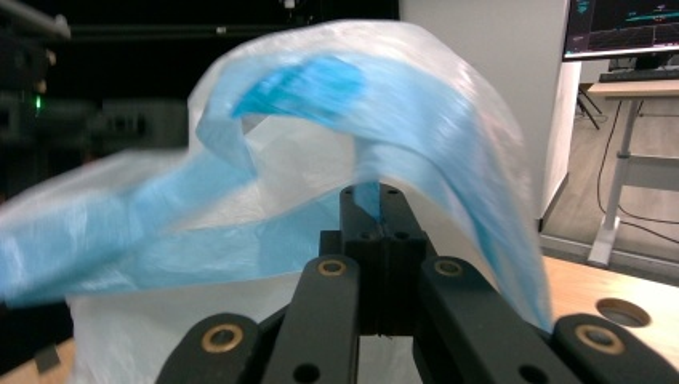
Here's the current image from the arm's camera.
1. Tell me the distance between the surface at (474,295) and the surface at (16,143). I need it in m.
0.195 meters.
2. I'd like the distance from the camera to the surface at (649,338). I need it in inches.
14.4 inches.
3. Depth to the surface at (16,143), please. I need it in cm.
15.3 centimeters.
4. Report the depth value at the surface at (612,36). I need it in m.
1.394 meters.
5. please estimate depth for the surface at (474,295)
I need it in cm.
6.2 centimeters.
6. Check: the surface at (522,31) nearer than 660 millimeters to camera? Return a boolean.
False
